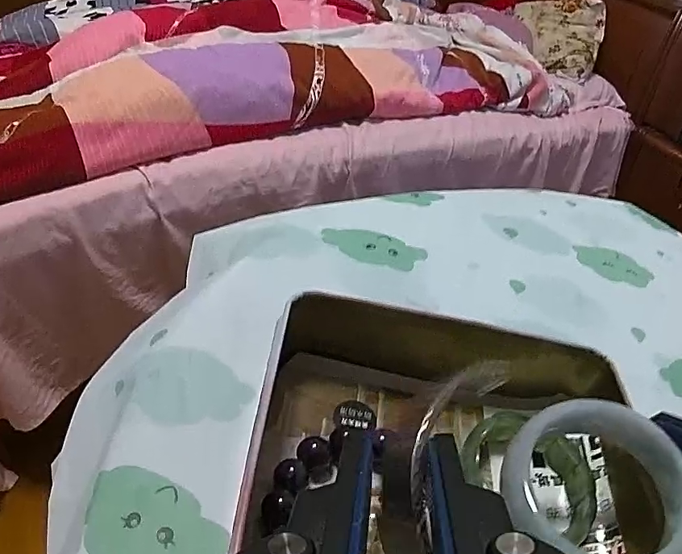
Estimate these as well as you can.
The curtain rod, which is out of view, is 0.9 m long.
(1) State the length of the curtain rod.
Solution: 0.9 m
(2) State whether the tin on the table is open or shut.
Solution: The tin is open.
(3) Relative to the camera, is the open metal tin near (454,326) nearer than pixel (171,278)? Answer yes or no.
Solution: yes
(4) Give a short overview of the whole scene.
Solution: A bedroom is seen from just above a table whose white covering is printed with green cloud-like faces. A gripper reaches into a tin on the table that holds dark round beads and ring-shaped bangles. Behind the table is a bed with a pink sheet, a multicoloured patchwork cover and a brown headboard.
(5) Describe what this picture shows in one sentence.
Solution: A gripper reaches into an open tin holding bracelets and dark beads on a white and green table, with a bed behind it.
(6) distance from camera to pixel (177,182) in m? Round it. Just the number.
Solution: 0.69
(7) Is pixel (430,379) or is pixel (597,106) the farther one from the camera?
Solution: pixel (597,106)
